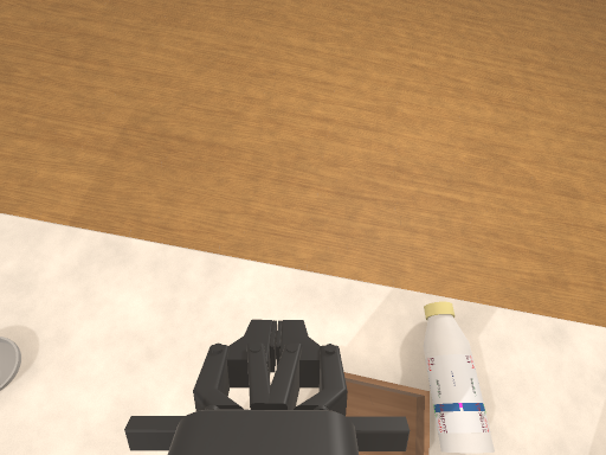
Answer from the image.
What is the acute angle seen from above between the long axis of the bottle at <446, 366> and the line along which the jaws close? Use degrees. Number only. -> 89
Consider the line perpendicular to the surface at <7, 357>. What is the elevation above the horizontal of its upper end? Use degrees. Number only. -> 90
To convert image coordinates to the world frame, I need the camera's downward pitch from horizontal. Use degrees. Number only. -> 60
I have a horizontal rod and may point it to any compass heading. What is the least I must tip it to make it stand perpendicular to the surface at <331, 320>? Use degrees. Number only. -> 90
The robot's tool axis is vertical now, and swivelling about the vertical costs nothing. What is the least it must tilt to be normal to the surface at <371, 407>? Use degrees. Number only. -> 0
